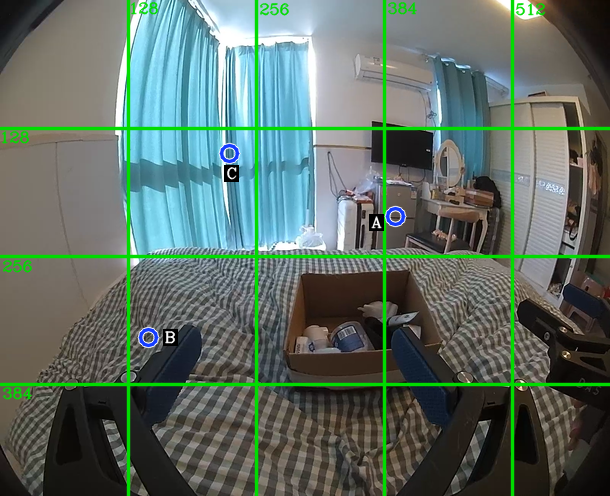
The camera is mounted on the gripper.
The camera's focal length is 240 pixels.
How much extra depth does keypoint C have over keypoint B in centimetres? Approximately 178 cm.
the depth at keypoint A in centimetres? Approximately 198 cm.
